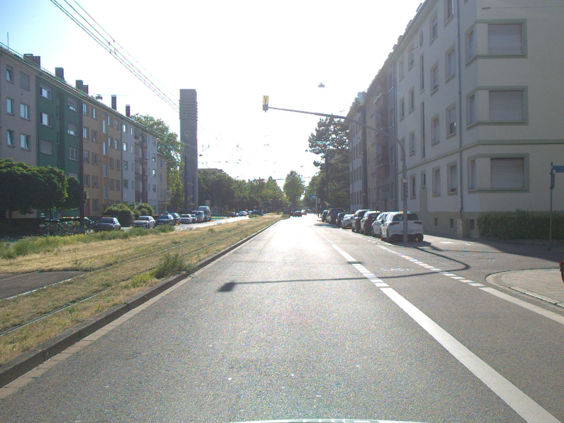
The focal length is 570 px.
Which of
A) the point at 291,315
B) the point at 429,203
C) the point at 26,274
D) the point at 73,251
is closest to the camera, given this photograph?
the point at 291,315

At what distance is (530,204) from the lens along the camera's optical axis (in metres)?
27.2

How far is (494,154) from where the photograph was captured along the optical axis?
27.2 meters

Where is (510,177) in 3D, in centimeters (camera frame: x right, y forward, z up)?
(1089, 2673, 154)

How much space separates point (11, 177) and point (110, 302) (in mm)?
38188

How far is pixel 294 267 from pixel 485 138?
15.6 m

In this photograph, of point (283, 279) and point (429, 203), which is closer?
point (283, 279)

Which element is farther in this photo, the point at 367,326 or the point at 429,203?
the point at 429,203

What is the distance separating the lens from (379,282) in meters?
12.1

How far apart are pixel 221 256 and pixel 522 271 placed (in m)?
9.82

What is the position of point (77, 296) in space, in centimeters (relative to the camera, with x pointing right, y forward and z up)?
(-368, 1041, -147)

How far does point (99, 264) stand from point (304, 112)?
13.4 metres

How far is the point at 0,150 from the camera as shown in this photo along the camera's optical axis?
51897mm

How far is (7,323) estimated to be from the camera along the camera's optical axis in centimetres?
809

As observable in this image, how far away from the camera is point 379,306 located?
9.15m

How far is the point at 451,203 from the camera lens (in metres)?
32.4

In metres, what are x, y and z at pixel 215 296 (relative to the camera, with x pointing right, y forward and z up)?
(-1.21, 10.52, -1.49)

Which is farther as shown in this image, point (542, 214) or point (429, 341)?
point (542, 214)

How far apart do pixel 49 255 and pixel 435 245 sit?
15.1 metres

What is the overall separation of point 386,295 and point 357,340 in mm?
3552

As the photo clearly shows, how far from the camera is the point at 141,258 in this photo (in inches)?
725

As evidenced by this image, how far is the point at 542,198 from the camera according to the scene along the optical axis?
2720cm

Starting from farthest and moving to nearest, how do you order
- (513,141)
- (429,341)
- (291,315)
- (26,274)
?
(513,141), (26,274), (291,315), (429,341)
